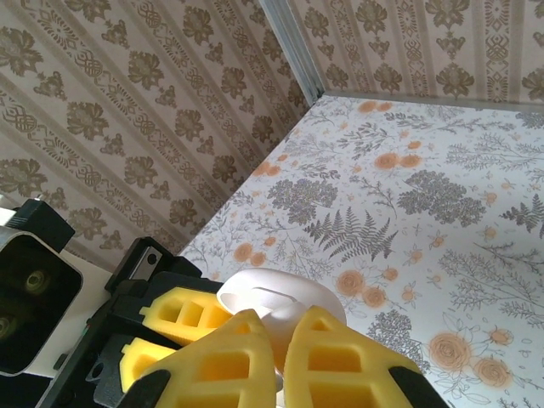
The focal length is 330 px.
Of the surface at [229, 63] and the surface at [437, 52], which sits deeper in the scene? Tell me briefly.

That would be the surface at [229, 63].

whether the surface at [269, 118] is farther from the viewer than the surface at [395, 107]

yes

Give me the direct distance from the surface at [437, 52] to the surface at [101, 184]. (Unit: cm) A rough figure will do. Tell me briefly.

About 67 centimetres apart.

